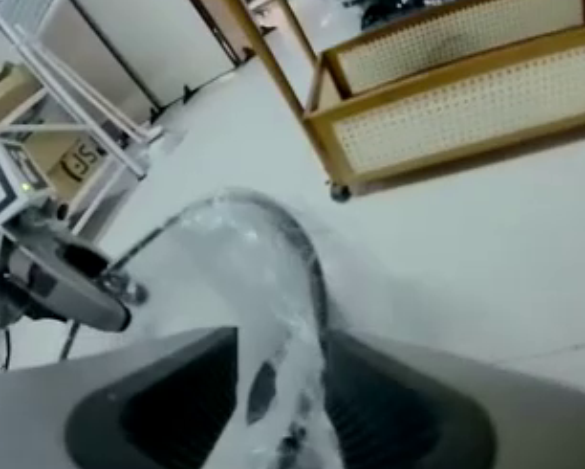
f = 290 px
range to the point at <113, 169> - 46 inches
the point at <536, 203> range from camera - 13 inches
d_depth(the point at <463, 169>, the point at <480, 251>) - 3 inches
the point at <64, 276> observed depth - 7 inches
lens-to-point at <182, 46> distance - 64 inches
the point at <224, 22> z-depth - 61 inches
